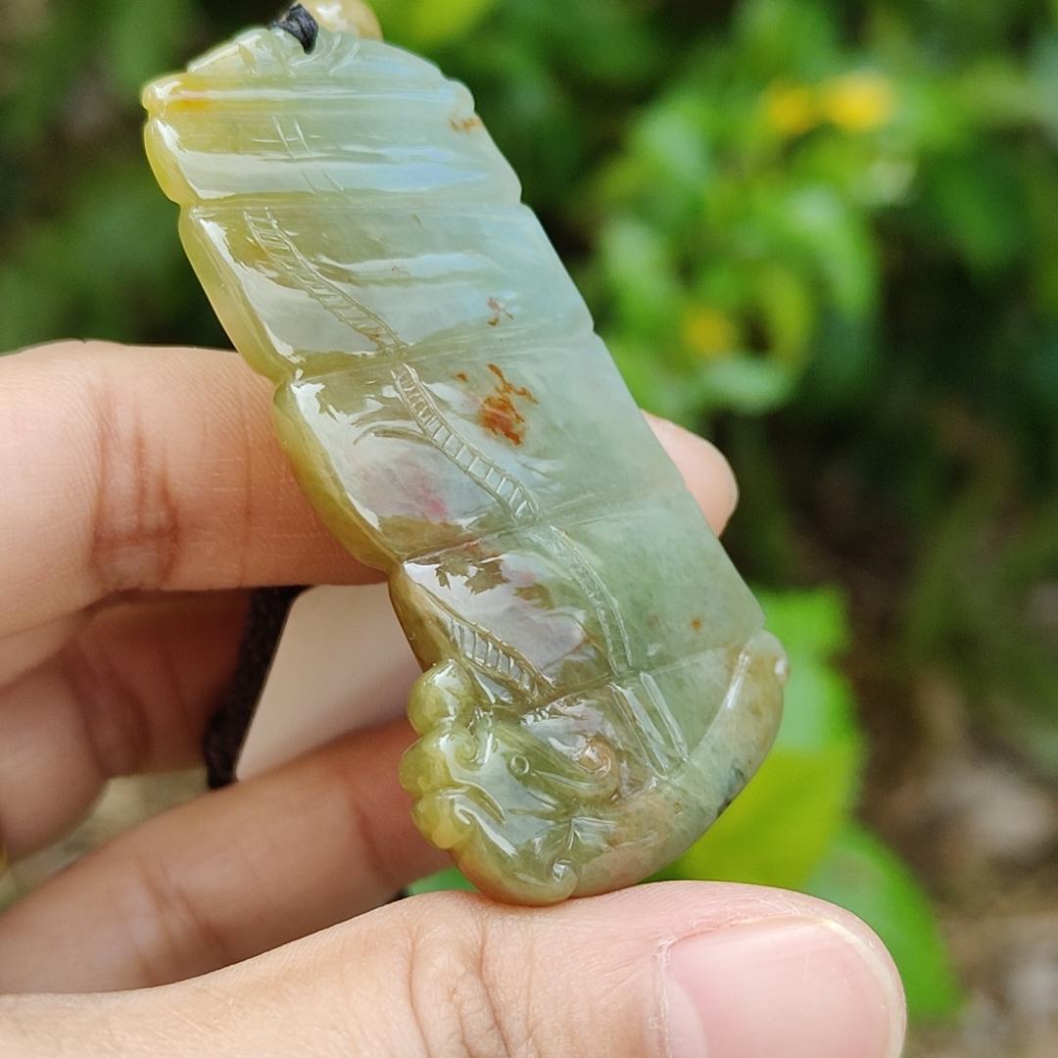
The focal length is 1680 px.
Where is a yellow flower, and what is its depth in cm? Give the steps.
Location: (858, 101)
Opposite edges: (820, 102), (895, 100)
Apparent size = √((895 - 820)² + (102 - 100)²) = 75 px
True size ≈ 1.8 cm
Distance = focal length × true size / apparent size = 1680 × 1.8 / 75 = 40.3 cm
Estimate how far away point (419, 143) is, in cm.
26.9
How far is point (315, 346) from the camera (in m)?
0.25
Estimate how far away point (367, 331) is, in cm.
25.6
